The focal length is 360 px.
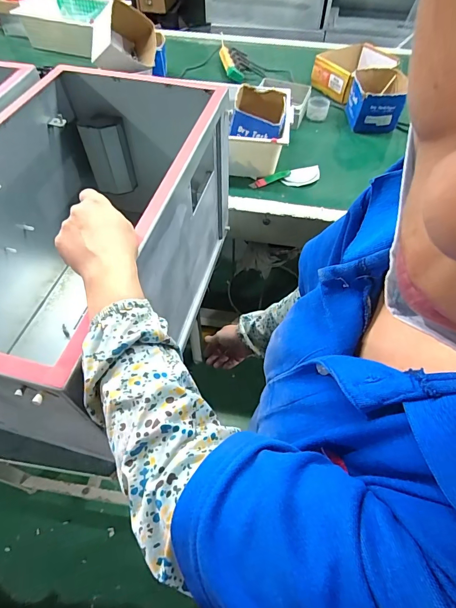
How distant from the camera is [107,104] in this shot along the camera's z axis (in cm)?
64.7

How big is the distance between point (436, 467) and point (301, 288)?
12.90 inches

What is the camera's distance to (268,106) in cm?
97.7

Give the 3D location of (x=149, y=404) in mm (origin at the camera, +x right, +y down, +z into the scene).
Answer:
(-54, 69, 246)

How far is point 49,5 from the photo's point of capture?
4.312 ft

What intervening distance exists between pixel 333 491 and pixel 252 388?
3.849 feet

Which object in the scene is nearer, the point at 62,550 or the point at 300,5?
the point at 62,550

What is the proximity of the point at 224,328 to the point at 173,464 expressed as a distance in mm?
455

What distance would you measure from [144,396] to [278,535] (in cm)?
12.4

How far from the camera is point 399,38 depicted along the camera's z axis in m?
1.43

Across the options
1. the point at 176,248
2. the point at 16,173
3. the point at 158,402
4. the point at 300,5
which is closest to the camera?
the point at 158,402

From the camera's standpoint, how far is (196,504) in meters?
0.20

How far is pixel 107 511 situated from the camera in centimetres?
111.2

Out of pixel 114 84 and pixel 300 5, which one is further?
pixel 300 5

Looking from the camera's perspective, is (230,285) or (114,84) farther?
(230,285)

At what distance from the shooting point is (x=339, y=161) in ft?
3.30

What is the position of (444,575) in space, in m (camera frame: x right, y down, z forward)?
(0.072, 0.091, 0.120)

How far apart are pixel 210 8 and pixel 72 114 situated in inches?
47.95

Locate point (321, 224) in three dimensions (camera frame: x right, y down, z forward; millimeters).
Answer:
(218, -186, 836)

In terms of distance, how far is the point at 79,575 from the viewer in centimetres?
100.3

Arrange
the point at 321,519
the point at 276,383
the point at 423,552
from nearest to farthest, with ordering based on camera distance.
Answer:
the point at 423,552 → the point at 321,519 → the point at 276,383

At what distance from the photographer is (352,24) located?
152.5 centimetres

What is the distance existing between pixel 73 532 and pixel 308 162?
128.5 centimetres
